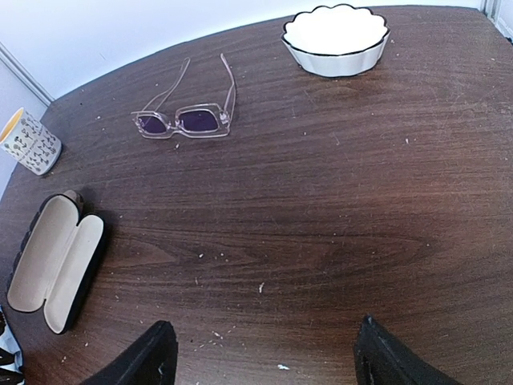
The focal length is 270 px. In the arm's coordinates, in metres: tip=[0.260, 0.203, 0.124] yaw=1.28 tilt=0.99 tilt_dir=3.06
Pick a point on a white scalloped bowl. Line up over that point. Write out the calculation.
White scalloped bowl: pixel (339, 40)
Spot straight below the gripper: (309, 335)
Gap right in the image ≈ 0.086 m
Gap up in the image ≈ 0.351 m
Image right, in the arm's axes = (cos(yaw), sin(yaw)) = (cos(1.28), sin(1.28)) = (0.287, 0.958)
Image up, in the arm's axes = (-sin(yaw), cos(yaw)) = (-0.958, 0.287)
Move = gap right · image right + gap up · image up = 0.086 · (0.287, 0.958) + 0.351 · (-0.958, 0.287) = (-0.312, 0.183) m
New position = tip + move = (0.260, 0.203) + (-0.312, 0.183) = (-0.052, 0.386) m
Length of the move = √((-0.312)² + 0.183²) = 0.362 m
Lined up before the move (within 0.02 m)? 0.362 ≥ 0.02, so no
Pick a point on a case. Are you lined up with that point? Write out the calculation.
Case: pixel (56, 264)
Spot straight below the gripper: (309, 335)
Gap right in the image ≈ -0.299 m
Gap up in the image ≈ 0.061 m
Image right, in the arm's axes = (cos(yaw), sin(yaw)) = (cos(1.28), sin(1.28)) = (0.287, 0.958)
Image up, in the arm's axes = (-sin(yaw), cos(yaw)) = (-0.958, 0.287)
Move = gap right · image right + gap up · image up = -0.299 · (0.287, 0.958) + 0.061 · (-0.958, 0.287) = (-0.144, -0.269) m
New position = tip + move = (0.260, 0.203) + (-0.144, -0.269) = (0.116, -0.066) m
Length of the move = √((-0.144)² + (-0.269)²) = 0.305 m
Lined up (within 0.02 m)? 0.305 ≥ 0.02, so no
